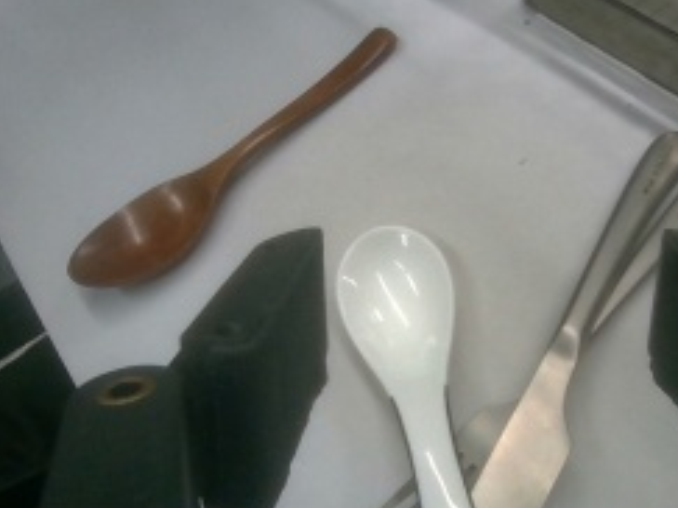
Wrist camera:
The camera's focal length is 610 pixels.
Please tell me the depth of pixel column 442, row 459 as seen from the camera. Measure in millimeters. 177mm
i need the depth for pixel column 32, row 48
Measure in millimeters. 378mm
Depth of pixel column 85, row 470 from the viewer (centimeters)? 6.2cm
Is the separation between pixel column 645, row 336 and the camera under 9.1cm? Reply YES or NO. NO
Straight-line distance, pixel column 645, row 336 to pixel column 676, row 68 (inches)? 4.5in
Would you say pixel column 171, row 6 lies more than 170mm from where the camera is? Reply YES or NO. YES
